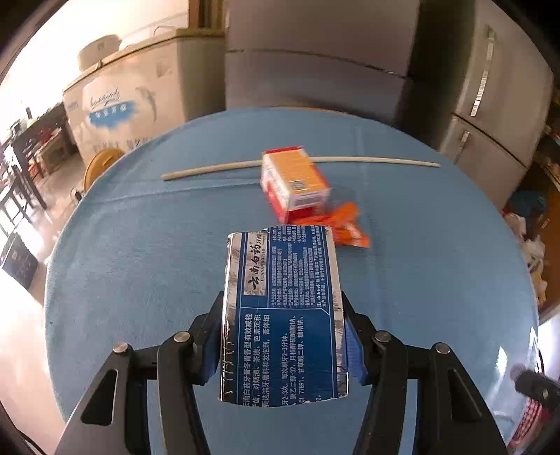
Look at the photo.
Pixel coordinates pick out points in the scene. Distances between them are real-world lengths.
Now find how far the spot at column 367, row 303 is from the spot at column 359, row 295.
=> 0.010 m
I'd like the distance from the camera to the spot at column 367, row 303.
=> 0.172 m
How far apart are the spot at column 274, row 121 and the spot at column 182, row 186 in real space, point to point?
=> 0.264 m
Which is the far one, the spot at column 359, row 295 or the spot at column 211, row 334?
=> the spot at column 359, row 295
